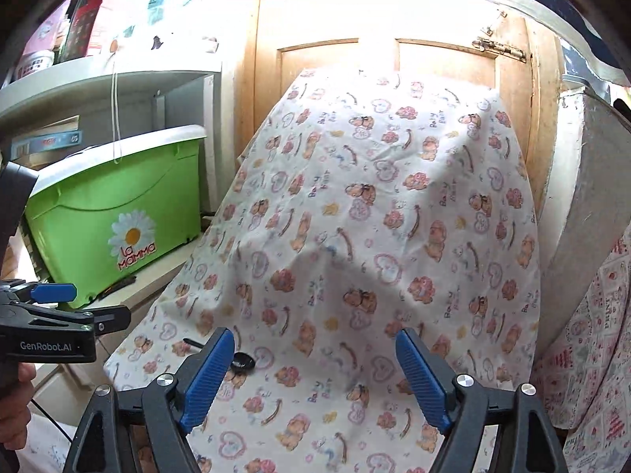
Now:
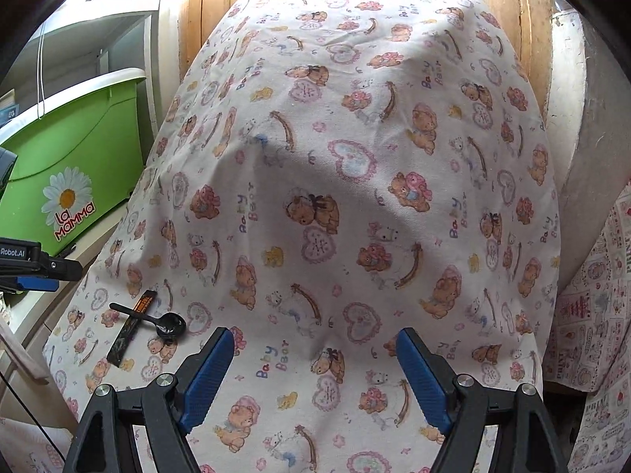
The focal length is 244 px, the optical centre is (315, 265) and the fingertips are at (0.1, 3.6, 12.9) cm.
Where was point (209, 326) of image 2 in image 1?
[272, 364]
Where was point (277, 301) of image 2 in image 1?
[329, 352]
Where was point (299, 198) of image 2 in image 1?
[352, 291]
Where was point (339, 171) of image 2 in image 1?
[379, 278]
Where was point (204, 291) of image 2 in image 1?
[271, 339]
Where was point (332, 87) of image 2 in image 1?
[377, 206]
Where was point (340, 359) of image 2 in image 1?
[366, 392]
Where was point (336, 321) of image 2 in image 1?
[366, 367]
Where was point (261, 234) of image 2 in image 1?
[324, 309]
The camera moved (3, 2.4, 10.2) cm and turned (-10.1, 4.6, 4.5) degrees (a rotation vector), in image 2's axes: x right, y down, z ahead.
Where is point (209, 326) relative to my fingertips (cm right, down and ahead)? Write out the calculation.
Same point in image 1: (272, 364)
Lens distortion: too large to triangulate
Depth ≈ 22.0 cm
Right of the camera ≈ -10.5 cm
Down from the camera ≈ 6.1 cm
From the fingertips = (right, down, depth) − fingertips = (-10.5, 6.1, 22.0) − (0.1, 3.6, 12.9) = (-10.6, 2.5, 9.1) cm
If I closed now, would that point be between the fingertips? no
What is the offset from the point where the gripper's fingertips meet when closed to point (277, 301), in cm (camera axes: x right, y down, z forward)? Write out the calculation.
Same point in image 1: (329, 352)
Lens distortion: small
Without the rotation = (329, 352) rotated by (10.1, -4.6, -4.5) degrees = (314, 305)
Disparity in x = 314 − 277 = 37 px
Pixels from centre = 314 − 315 = -1 px
Depth = (focal length × move right − pixels from centre × move ahead) ÷ disparity = (244 × 3 − (-1) × 10.2) ÷ 37 = (732 − (-10.2)) ÷ 37 = 742.2 ÷ 37 = 20.1 cm
Right of the camera = (x − centre x) × depth ÷ focal length = (277 − 315) × 20.1 ÷ 244 = -3.1 cm
Down from the camera = (y − centre y) × depth ÷ focal length = (301 − 265) × 20.1 ÷ 244 = 3.0 cm
From the fingertips = (right, down, depth) − fingertips = (-3.1, 3.0, 20.1) − (0.1, 3.6, 12.9) = (-3.2, -0.6, 7.2) cm
If I closed now, would that point be between the fingertips? no
